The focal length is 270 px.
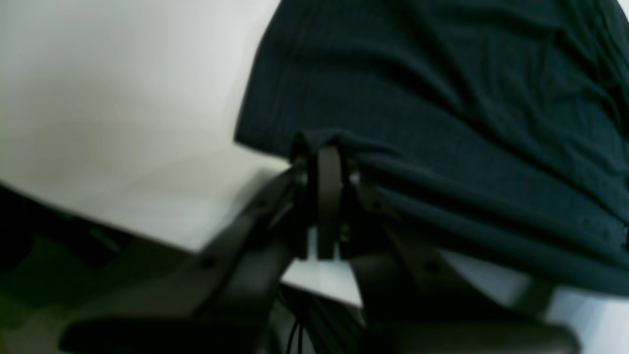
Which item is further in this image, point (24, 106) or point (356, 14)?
point (356, 14)

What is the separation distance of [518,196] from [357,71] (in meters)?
0.170

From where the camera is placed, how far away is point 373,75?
6.94 inches

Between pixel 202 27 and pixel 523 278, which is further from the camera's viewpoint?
pixel 523 278

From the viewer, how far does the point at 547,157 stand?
22.5 cm

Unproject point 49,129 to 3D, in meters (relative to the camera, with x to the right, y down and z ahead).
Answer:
(-0.122, -0.023, 0.118)

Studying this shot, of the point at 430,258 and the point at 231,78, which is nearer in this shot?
the point at 430,258

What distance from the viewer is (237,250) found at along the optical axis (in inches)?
2.63

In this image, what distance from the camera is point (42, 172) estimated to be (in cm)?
11.8

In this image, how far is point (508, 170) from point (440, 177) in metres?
0.071

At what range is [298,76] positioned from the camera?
15.8 centimetres

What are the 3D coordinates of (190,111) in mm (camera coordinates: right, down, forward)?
(-67, -35, 138)

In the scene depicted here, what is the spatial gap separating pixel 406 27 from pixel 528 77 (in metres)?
0.119

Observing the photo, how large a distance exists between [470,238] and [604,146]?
197mm

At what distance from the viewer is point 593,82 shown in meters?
0.252

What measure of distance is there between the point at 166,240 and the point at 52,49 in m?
0.100

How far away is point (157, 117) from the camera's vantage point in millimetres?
133

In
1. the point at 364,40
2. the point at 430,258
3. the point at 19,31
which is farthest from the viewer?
the point at 364,40

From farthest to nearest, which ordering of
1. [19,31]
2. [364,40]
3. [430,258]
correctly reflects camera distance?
[364,40] > [19,31] > [430,258]

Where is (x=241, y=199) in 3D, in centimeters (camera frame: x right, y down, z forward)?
(-4.4, 1.1, 14.9)

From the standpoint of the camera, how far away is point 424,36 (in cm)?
19.0

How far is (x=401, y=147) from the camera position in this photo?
0.587ft

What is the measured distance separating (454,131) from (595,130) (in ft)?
0.589
